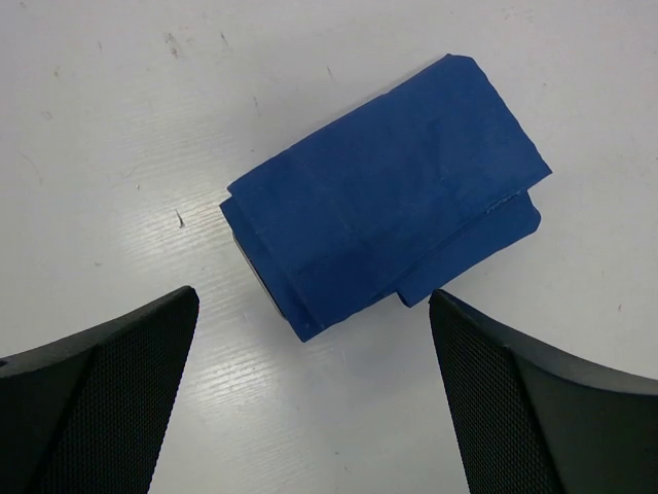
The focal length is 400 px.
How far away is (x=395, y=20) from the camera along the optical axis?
0.327 metres

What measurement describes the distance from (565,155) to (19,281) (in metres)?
0.452

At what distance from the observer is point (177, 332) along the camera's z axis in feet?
0.426

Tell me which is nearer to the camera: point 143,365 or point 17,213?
point 143,365

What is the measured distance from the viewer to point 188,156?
12.16 inches

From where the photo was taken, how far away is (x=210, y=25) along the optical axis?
1.014ft

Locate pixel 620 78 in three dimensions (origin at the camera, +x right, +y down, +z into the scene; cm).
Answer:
(26.1, -15.2, 35.4)

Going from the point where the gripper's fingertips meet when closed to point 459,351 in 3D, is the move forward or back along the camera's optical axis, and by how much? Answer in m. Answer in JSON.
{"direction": "back", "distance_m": 0.032}

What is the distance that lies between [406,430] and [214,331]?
0.178m

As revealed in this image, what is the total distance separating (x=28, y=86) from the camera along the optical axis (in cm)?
29.3

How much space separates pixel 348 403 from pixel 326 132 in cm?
21.3

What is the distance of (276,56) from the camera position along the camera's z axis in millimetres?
316

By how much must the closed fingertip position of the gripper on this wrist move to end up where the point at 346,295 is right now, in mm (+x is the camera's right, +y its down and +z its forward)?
(19, 13, 123)

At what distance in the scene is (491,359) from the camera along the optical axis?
3.71 inches

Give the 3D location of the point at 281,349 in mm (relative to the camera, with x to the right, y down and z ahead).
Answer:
(-37, 79, 320)

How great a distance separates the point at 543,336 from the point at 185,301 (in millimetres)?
323

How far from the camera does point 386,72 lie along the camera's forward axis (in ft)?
1.073

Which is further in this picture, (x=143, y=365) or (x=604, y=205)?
(x=604, y=205)

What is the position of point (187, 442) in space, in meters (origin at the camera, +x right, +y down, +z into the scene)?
(-0.109, 0.150, 0.311)

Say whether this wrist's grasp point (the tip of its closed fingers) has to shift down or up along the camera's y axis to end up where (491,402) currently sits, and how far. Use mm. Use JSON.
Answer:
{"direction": "down", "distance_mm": 18}

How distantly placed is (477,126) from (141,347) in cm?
26.3

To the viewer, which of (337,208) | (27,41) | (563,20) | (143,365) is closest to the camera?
(143,365)

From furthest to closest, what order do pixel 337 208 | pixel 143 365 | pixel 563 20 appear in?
1. pixel 563 20
2. pixel 337 208
3. pixel 143 365

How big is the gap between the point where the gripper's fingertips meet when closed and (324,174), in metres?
0.139

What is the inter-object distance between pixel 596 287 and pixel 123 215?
0.402 m

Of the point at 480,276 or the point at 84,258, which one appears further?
the point at 480,276

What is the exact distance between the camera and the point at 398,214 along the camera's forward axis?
0.912ft
